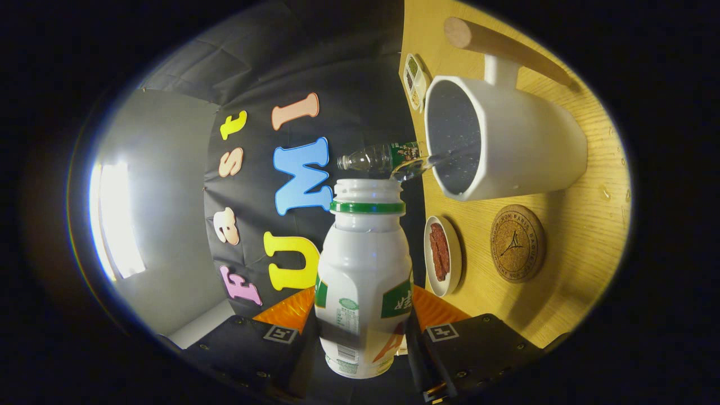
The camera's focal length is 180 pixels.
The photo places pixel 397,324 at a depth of nine centimetres.
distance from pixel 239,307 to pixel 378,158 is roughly one hundred forty-one centimetres
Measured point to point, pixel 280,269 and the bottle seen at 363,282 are ninety-one centimetres apart.
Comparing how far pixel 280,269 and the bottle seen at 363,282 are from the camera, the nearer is the bottle seen at 363,282.
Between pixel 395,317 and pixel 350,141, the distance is seventy-seven centimetres.
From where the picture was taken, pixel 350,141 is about seventy-four centimetres away.
